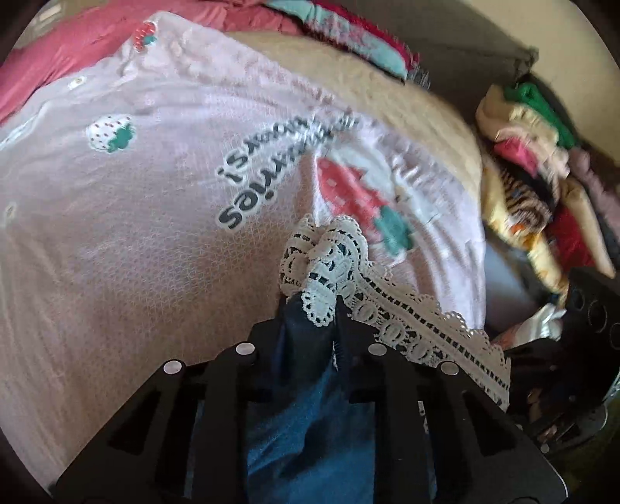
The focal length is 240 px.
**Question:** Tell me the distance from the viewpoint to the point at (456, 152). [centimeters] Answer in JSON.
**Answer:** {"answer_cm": 39.3}

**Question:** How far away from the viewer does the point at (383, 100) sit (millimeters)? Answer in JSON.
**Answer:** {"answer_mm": 425}

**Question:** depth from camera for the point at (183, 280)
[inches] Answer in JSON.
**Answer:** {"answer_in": 5.3}

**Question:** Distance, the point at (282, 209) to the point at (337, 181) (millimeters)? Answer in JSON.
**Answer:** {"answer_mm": 58}

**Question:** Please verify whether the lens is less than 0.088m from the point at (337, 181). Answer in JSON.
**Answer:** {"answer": false}

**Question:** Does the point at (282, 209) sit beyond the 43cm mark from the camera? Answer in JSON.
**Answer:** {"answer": false}

